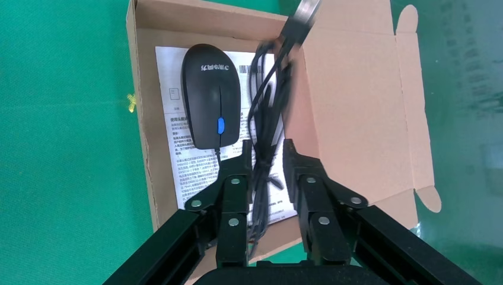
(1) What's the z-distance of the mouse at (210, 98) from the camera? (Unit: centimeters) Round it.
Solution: 24 centimeters
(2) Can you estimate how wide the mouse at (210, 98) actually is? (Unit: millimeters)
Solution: 55 millimeters
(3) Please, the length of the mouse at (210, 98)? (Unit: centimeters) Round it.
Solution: 10 centimeters
